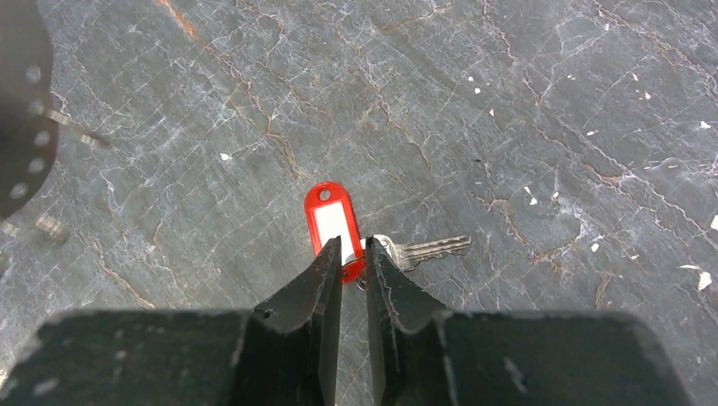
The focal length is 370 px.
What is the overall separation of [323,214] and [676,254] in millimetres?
151

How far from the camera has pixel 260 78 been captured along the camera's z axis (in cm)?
19.8

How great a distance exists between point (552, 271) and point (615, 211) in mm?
39

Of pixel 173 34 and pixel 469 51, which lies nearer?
pixel 469 51

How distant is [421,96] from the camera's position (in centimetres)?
18.3

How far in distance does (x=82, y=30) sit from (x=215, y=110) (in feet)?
0.362

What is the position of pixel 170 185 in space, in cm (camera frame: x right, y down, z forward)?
(-9.7, -1.0, 18.9)

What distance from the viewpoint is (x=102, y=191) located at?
19.3 cm

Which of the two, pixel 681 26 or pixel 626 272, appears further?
pixel 681 26

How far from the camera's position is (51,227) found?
19.1 cm

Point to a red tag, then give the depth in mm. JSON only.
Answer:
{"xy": [330, 216], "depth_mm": 167}

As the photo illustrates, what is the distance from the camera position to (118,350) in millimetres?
31

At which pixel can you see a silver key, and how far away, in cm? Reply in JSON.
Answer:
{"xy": [428, 249], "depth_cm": 16.5}

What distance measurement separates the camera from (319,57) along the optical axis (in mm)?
196

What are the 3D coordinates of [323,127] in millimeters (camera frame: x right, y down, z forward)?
(-17, -39, 186)

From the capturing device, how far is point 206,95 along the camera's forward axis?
0.654 feet

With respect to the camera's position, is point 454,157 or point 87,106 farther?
point 87,106

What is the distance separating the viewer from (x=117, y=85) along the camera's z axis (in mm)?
208

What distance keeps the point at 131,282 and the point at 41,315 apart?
49mm
